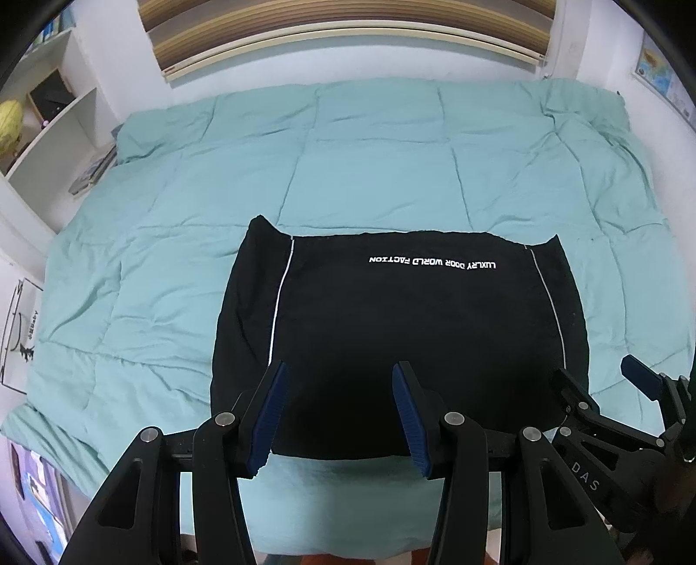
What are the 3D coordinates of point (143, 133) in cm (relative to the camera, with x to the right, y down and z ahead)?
(-72.2, -59.1, 63.6)

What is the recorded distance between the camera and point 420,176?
1.830ft

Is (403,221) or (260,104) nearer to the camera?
(403,221)

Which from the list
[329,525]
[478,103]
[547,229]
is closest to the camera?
[329,525]

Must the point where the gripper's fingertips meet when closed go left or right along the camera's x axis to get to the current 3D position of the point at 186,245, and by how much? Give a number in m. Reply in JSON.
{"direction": "left", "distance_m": 0.327}

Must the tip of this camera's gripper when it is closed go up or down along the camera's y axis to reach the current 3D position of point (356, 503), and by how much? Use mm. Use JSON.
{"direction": "down", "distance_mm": 226}

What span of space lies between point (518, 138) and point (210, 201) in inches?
33.42

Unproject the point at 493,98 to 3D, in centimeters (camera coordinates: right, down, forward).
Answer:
(48.9, -64.6, 60.0)

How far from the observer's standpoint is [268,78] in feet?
2.27

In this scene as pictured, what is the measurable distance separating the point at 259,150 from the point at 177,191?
24.3cm

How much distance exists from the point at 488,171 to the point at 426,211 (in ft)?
0.80

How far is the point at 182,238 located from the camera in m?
0.50

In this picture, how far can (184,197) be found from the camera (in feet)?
1.82

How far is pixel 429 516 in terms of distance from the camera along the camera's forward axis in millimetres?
245

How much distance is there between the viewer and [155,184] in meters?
0.60

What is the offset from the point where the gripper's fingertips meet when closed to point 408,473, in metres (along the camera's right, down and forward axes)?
(0.082, 0.187, 0.148)

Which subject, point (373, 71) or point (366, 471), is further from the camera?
point (373, 71)

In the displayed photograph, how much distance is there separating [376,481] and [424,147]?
2.380ft

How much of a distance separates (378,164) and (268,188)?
0.853ft

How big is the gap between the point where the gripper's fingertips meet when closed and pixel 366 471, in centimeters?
24.0

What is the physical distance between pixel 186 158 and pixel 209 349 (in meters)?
0.61

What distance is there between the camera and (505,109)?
585 mm

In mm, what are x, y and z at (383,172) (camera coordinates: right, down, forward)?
(91, -281, 564)

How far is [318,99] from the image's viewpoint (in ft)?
2.24

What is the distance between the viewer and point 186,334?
1.340 ft

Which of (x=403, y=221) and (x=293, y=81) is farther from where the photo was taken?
(x=293, y=81)

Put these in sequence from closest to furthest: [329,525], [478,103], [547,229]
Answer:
1. [329,525]
2. [547,229]
3. [478,103]
